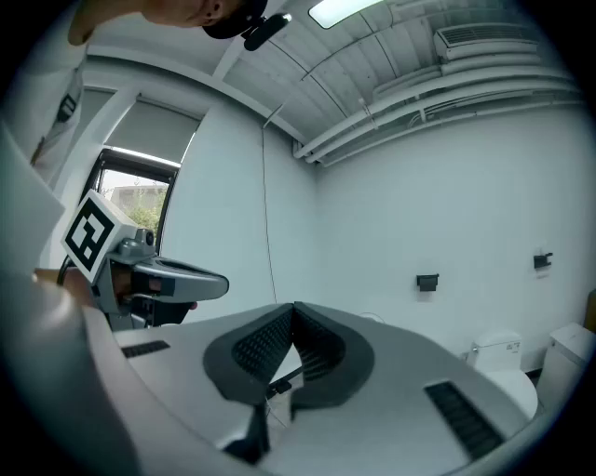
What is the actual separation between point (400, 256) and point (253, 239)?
1286mm

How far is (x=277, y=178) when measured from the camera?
4.560 ft

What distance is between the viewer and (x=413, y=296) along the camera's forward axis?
94.2cm

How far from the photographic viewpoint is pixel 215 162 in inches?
37.27

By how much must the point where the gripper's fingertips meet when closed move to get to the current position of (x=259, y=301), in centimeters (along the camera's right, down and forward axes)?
(-29.8, 48.3, 94.8)

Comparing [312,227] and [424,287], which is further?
[312,227]

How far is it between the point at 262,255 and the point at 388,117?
1728mm

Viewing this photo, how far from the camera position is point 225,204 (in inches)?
38.62

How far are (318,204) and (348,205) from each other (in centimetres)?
44.1

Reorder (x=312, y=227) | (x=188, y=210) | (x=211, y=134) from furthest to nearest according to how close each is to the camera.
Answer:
1. (x=312, y=227)
2. (x=211, y=134)
3. (x=188, y=210)

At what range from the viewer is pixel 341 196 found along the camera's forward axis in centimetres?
162.1

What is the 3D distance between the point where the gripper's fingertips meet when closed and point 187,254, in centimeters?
94.6

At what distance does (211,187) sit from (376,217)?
1.481 m

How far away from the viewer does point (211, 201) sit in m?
0.909

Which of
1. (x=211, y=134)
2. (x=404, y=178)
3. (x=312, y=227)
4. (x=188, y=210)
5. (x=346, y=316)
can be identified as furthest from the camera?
(x=312, y=227)

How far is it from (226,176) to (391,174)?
154.2cm

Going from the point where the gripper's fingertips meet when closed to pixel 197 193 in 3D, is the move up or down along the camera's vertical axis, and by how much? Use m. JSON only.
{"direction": "up", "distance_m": 0.343}

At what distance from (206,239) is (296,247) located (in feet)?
2.777

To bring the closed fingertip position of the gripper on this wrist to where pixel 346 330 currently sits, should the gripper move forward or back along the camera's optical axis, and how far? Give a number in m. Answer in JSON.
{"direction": "back", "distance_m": 0.041}

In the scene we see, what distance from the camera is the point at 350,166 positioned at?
1.565 meters

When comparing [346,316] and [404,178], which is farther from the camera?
[404,178]

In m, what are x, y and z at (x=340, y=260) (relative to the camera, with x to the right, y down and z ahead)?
(0.483, 0.285, 1.523)

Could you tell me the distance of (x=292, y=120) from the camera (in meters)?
1.448

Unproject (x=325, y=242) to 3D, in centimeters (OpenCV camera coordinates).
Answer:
(34.7, 8.3, 170.4)

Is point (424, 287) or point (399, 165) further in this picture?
point (399, 165)

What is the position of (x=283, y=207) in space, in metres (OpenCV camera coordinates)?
(-0.136, -0.277, 1.387)

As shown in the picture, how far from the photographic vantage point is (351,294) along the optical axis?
1365 mm
